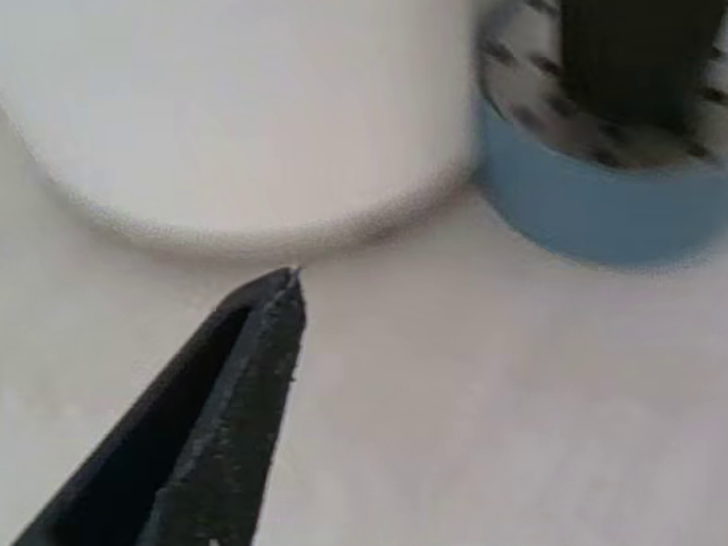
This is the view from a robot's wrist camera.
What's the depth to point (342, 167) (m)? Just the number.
0.322

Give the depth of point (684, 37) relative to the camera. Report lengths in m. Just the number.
0.283

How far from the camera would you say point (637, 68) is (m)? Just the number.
0.294

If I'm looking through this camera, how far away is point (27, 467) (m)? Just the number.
0.320

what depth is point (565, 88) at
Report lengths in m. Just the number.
0.326

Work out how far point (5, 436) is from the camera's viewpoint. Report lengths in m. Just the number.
0.329

